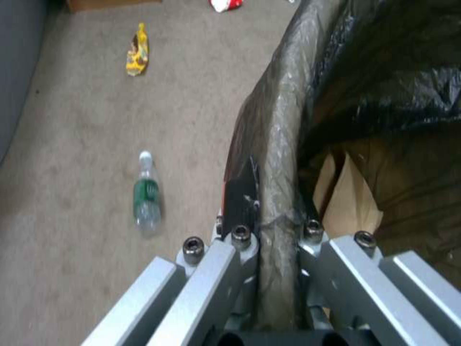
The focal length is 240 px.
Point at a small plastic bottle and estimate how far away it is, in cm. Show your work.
Pixel: (146, 197)
Opposite edges: (133, 194), (158, 192)
Size in the image = √((158 - 133)² + (194 - 192)²) = 25 px
Real size ≈ 5.3 cm
Distance from the camera = focal length × real size / size in the image = 240 × 5.3 / 25 = 50.9 cm
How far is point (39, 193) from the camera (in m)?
0.577
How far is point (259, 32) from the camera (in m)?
0.956
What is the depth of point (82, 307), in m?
0.453
